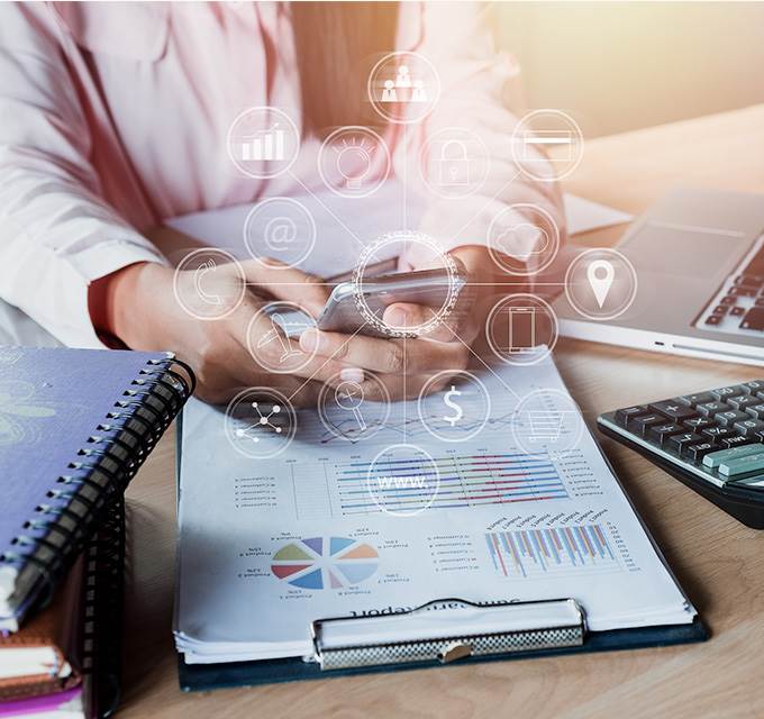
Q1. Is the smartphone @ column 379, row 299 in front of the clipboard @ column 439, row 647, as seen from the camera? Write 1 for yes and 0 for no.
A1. 0

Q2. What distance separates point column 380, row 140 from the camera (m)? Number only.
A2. 0.837

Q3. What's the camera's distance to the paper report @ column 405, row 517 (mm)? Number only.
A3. 660

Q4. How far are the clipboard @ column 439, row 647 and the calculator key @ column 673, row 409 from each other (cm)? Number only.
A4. 21.3

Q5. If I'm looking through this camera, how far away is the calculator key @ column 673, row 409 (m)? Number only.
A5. 0.725

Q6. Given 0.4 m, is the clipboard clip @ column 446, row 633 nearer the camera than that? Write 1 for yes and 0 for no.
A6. 0

